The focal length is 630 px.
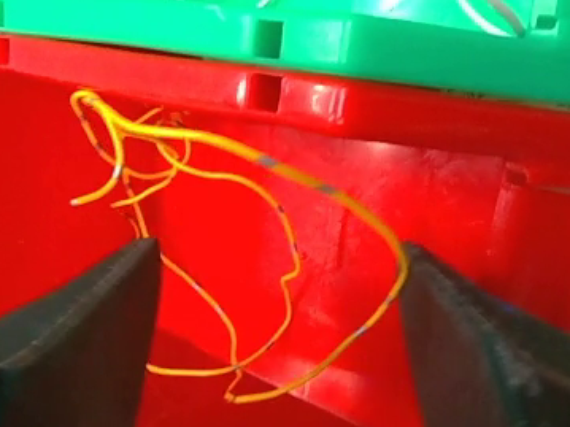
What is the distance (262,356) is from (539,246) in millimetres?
122

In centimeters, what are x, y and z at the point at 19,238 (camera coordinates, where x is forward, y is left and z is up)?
(20.6, 8.8, -0.8)

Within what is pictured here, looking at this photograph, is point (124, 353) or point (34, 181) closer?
point (124, 353)

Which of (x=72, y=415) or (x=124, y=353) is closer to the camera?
(x=72, y=415)

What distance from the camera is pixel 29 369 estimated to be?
0.077 m

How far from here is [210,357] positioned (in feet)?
0.770

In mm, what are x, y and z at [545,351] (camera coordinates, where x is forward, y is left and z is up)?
(83, -34, -18)

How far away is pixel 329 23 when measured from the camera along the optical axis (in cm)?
10.3

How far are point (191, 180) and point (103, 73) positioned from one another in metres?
0.094

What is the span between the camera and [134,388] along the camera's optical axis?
130 millimetres

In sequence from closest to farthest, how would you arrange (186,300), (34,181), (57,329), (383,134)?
1. (57,329)
2. (383,134)
3. (34,181)
4. (186,300)

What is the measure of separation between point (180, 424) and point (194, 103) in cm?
10.9

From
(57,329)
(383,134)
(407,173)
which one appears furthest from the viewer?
(407,173)

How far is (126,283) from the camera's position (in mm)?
121

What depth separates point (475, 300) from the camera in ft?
0.340

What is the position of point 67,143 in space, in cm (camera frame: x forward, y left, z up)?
(20.9, 7.3, 2.4)

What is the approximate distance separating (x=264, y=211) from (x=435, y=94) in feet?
0.369

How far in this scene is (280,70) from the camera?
11.3 centimetres

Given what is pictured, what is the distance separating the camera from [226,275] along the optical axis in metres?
0.231

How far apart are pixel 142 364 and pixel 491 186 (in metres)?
0.101

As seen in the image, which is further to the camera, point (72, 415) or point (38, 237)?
point (38, 237)

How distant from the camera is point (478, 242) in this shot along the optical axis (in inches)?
6.79
